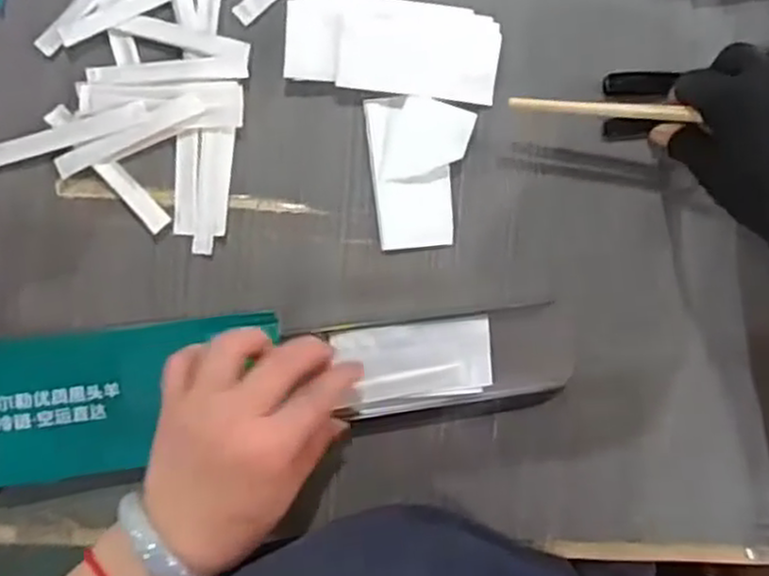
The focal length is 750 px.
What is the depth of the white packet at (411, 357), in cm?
44.7
